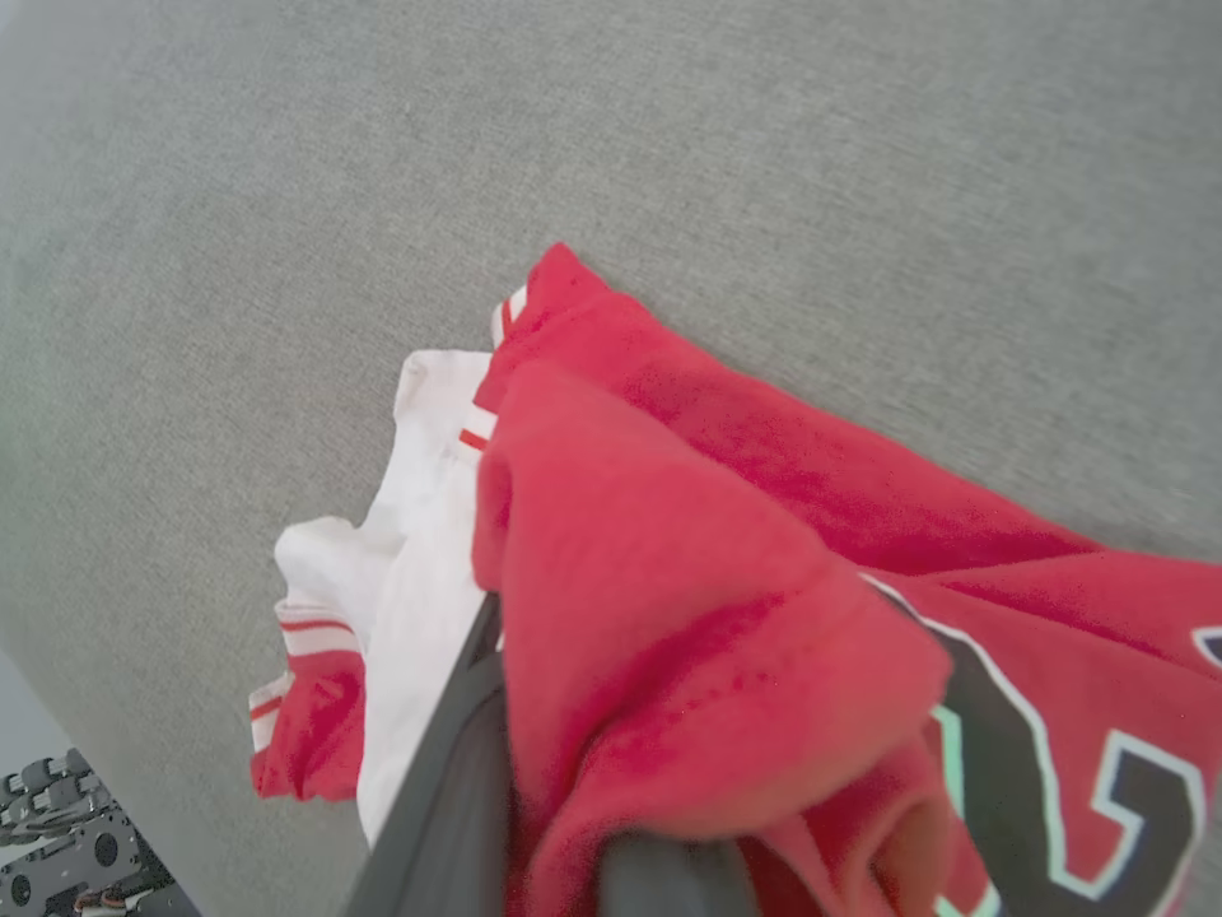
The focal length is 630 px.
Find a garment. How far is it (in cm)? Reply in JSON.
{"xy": [350, 568], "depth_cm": 17.2}
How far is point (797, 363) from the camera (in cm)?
17.3
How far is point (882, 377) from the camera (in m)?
0.17
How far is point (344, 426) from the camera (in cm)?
22.0
